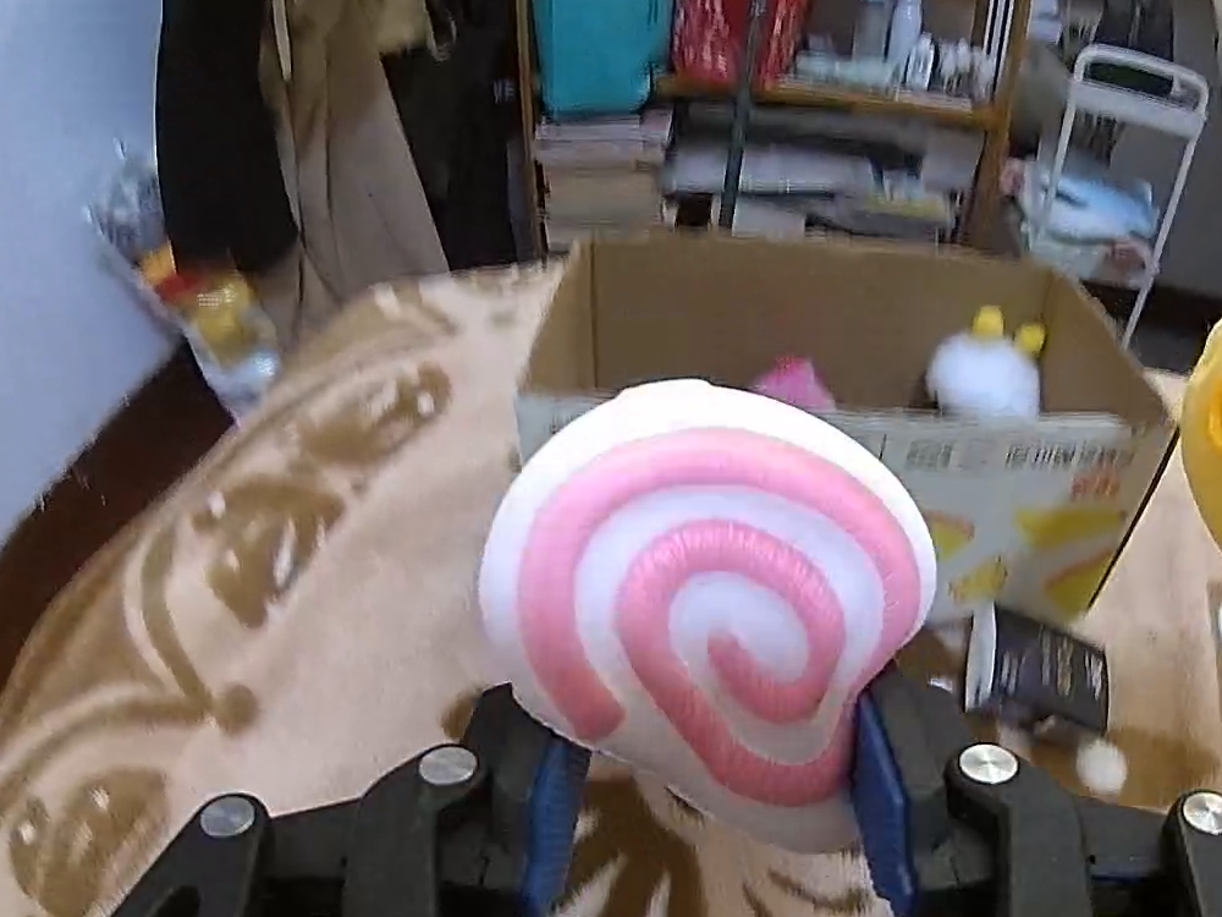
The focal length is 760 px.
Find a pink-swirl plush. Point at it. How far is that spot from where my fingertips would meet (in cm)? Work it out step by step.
Where the fingertips would meet: pixel (715, 625), depth: about 13.1 cm
Pink-swirl plush: pixel (710, 580), depth: about 8.8 cm
Forward = object depth - fingertip depth = 8.8 - 13.1 = -4.3 cm
Right of the fingertips: about 0.0 cm
Down from the fingertips: about -1.7 cm
Total distance = sqrt(forward^2 + right^2 + down^2) = sqrt((-4.3)^2 + 0.0^2 + (-1.7)^2) = 4.6 cm
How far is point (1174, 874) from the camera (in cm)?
5.7
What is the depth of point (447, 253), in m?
1.138
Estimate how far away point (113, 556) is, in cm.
36.4
